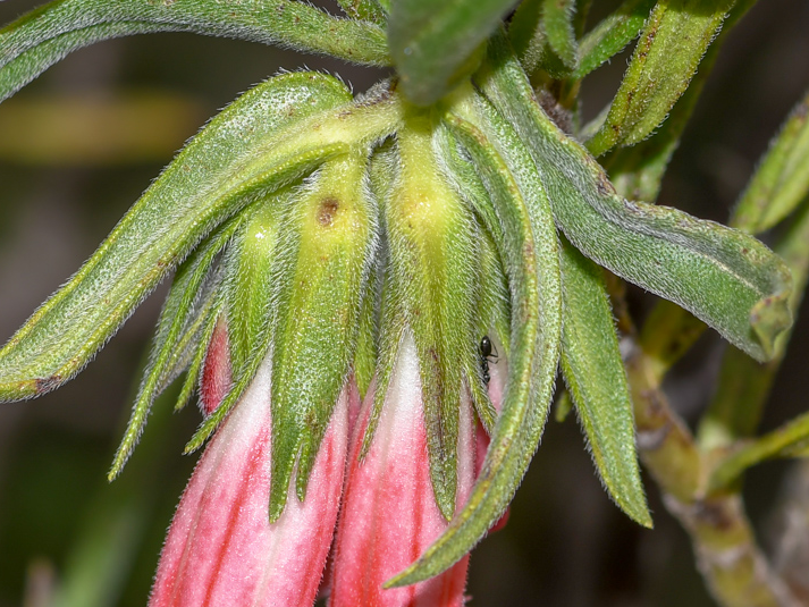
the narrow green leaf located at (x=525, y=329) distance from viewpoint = 8 cm
